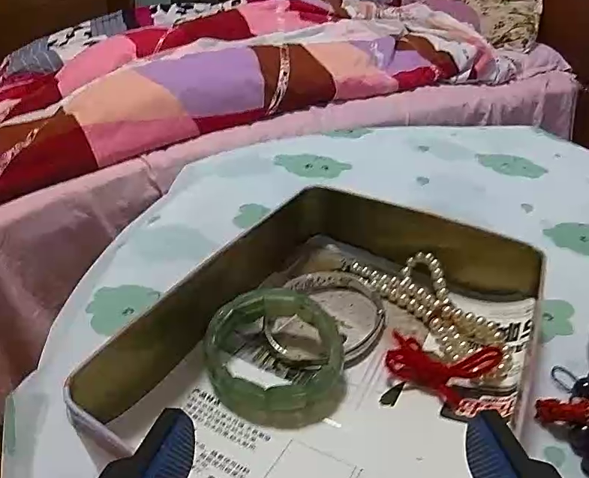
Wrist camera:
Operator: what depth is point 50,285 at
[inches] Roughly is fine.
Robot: 29
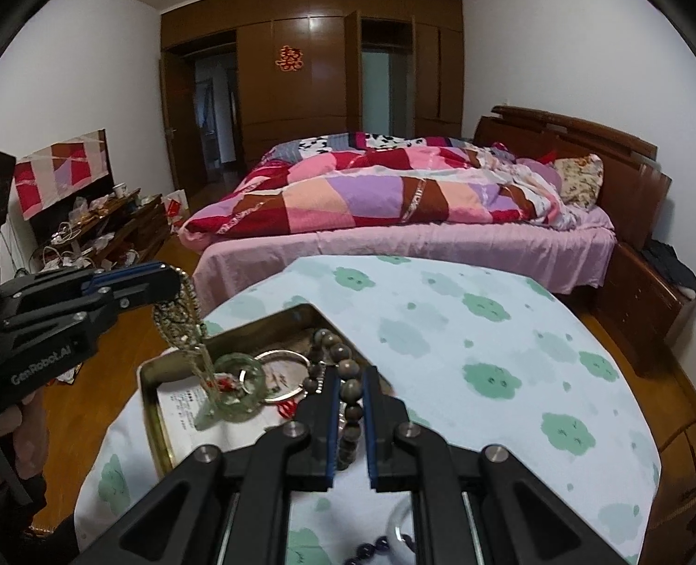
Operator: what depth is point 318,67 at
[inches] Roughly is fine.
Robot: 97
